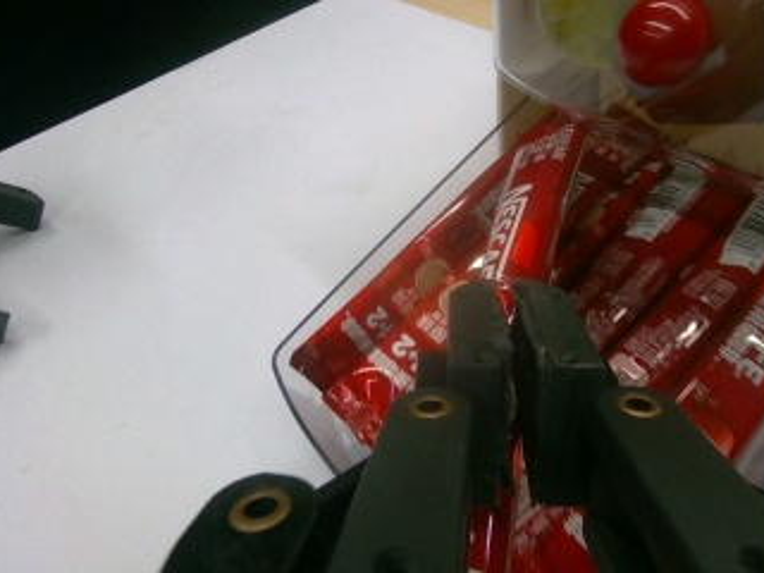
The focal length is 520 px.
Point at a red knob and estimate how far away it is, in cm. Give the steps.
Location: (664, 29)
Endpoints: (621, 44), (712, 44)
Span in pixels = 712 - 621 = 91 px
Real span ~ 1.7 cm
Distance from the camera = focal length * real span / span in pixels = 520 * 1.7 / 91 = 9.7 cm
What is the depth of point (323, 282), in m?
0.253
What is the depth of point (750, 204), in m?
0.159
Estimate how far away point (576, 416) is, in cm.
7.5
